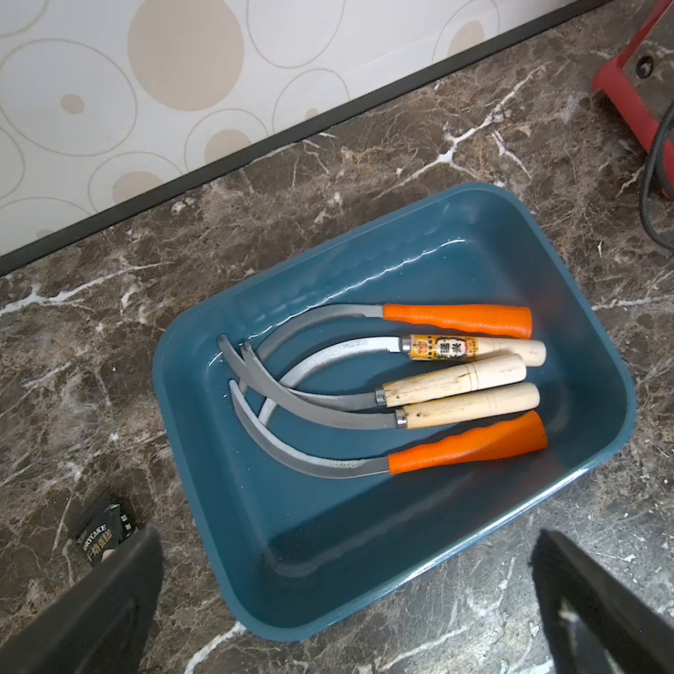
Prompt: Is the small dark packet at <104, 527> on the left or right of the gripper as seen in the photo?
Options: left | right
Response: left

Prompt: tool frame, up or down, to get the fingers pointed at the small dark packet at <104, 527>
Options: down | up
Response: down

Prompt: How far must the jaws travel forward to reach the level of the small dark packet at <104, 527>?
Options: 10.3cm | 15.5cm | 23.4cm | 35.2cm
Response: 15.5cm

